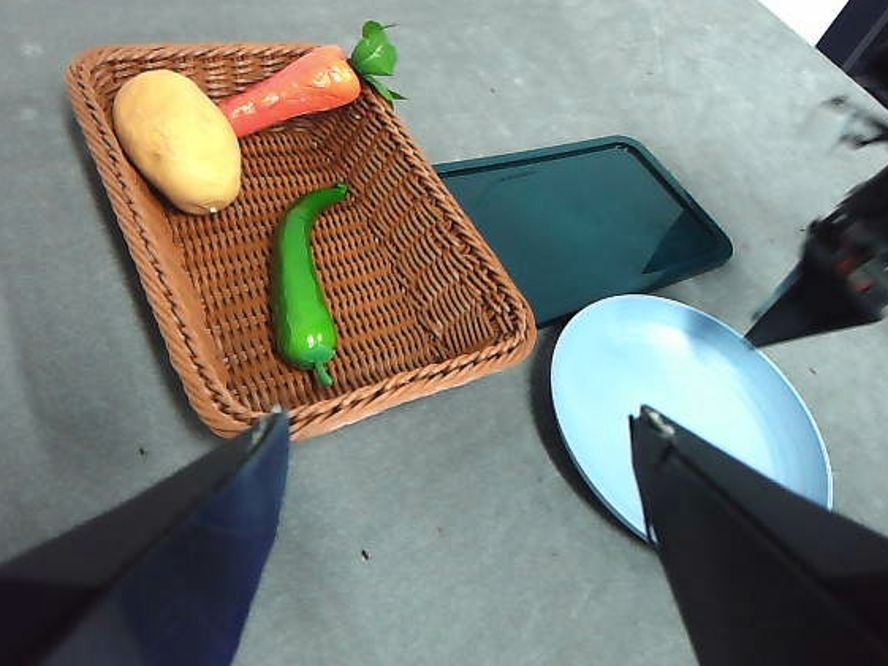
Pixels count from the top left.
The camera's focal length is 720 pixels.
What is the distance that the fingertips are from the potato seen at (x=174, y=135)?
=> It's 0.341 m.
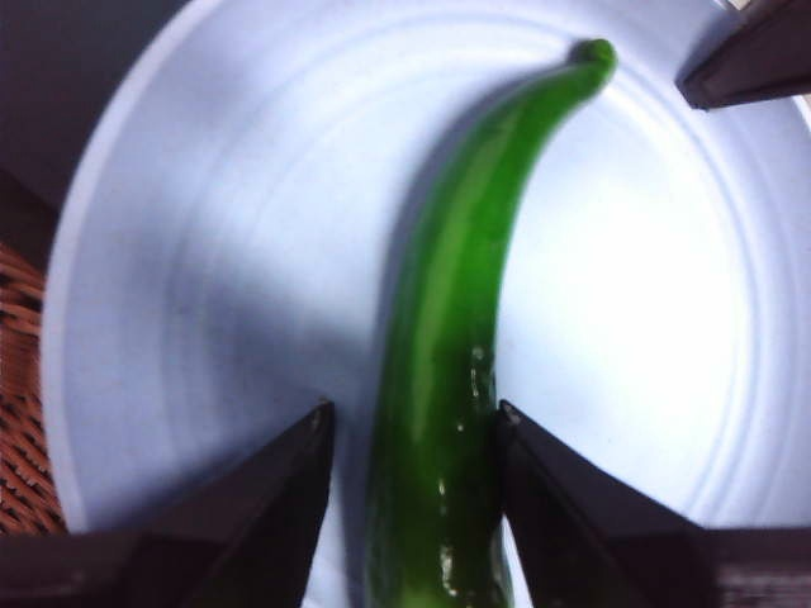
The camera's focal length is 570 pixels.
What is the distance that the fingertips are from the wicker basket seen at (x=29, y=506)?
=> It's 0.153 m.
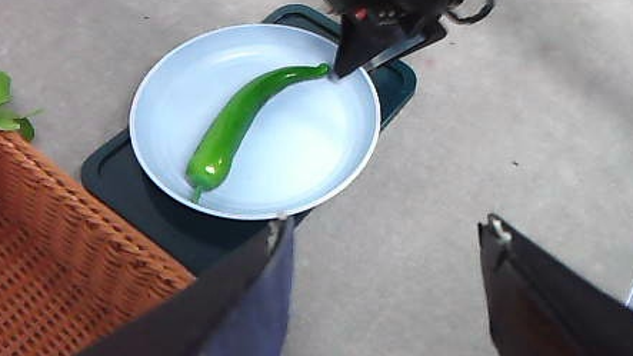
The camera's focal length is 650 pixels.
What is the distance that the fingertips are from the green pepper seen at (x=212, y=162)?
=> It's 0.396 m.
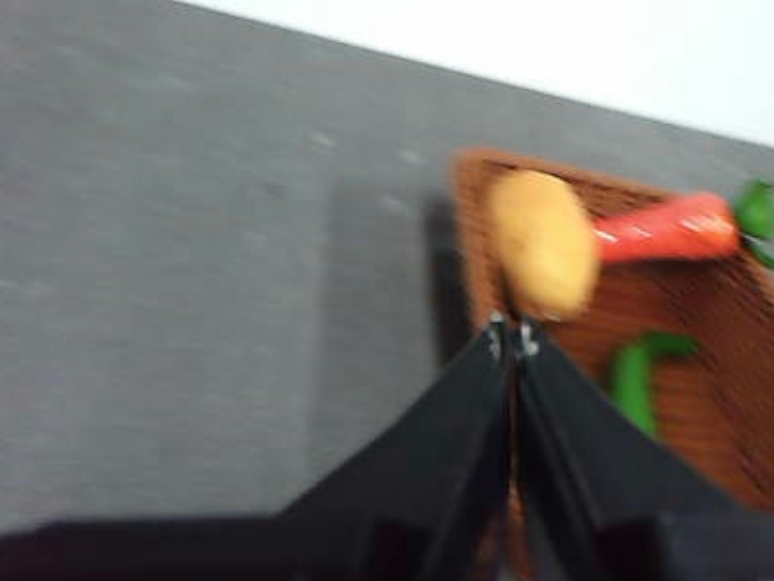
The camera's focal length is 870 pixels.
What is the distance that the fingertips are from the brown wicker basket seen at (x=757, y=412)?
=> It's 0.369 m.
